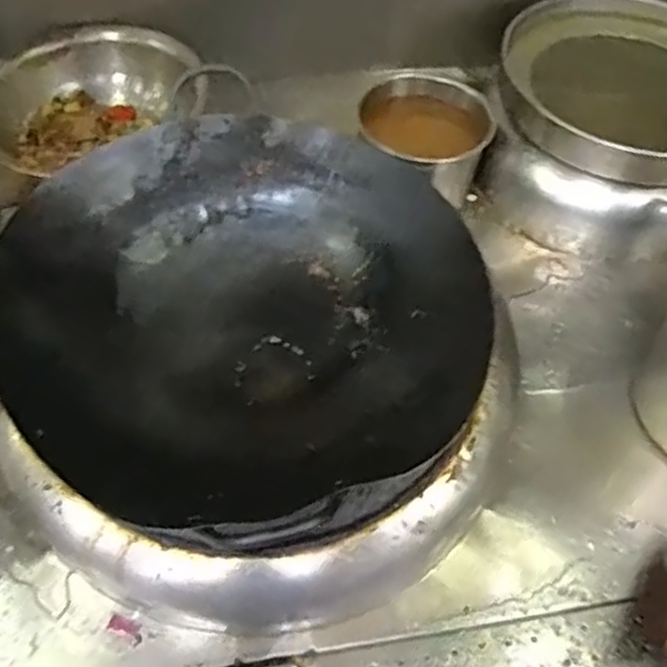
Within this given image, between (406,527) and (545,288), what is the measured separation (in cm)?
40.4

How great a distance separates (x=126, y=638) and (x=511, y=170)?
0.734 m

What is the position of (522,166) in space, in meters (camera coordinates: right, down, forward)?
(0.259, -0.228, 0.972)

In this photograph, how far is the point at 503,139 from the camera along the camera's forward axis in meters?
0.975

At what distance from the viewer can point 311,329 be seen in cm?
74.5

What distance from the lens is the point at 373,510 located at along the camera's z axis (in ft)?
2.069

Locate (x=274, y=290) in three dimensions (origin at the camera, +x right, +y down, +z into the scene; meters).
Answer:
(-0.063, -0.046, 0.762)

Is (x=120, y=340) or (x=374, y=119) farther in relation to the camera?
(x=374, y=119)

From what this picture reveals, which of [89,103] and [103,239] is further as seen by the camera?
[89,103]

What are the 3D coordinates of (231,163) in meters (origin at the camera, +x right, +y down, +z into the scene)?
(-0.110, -0.185, 0.784)

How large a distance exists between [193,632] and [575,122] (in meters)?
0.848

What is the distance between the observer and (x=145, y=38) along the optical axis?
0.975m

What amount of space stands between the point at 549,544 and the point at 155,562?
38.0cm

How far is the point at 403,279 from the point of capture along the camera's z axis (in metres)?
0.739

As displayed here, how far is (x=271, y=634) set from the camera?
0.649m

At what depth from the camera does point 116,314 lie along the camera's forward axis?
0.707 m

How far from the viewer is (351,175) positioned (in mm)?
771

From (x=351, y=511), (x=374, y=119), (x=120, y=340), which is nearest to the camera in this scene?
(x=351, y=511)

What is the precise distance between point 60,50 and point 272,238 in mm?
486

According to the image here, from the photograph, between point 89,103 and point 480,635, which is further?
point 89,103

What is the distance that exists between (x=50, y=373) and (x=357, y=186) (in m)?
0.362

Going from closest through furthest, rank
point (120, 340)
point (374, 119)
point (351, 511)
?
point (351, 511) < point (120, 340) < point (374, 119)

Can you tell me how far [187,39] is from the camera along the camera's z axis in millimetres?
1544
